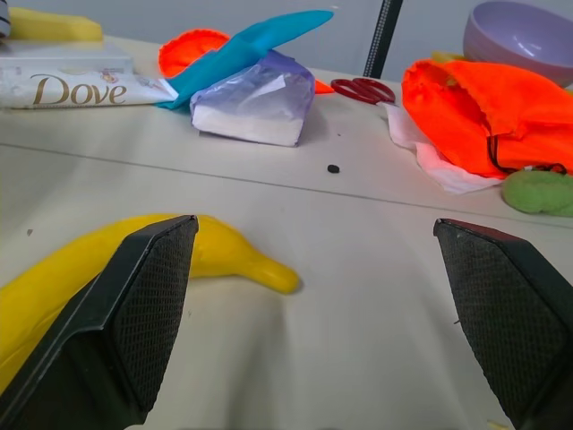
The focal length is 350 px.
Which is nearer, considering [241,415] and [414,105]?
[241,415]

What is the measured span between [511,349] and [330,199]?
7.59 inches

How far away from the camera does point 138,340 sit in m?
0.065

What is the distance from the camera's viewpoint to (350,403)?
0.134m

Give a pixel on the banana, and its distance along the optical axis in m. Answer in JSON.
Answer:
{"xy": [76, 263], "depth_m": 0.149}

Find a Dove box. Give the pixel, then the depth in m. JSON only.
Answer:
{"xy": [72, 88], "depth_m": 0.311}

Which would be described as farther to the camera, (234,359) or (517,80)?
(517,80)

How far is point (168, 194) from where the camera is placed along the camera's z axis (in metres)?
0.233

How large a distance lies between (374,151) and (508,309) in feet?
0.929

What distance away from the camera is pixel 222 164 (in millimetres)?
277

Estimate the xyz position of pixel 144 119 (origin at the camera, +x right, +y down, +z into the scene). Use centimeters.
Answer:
(-12.5, -8.5, 32.0)

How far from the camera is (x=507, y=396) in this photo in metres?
0.068

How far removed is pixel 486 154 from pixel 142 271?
1.066 ft

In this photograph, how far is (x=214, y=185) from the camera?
0.250 metres

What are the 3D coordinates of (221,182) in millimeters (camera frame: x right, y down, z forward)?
(-44, -22, 256)

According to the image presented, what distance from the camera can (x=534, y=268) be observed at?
67 mm

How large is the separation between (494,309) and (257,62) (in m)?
0.285

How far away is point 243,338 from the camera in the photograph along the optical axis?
0.493ft
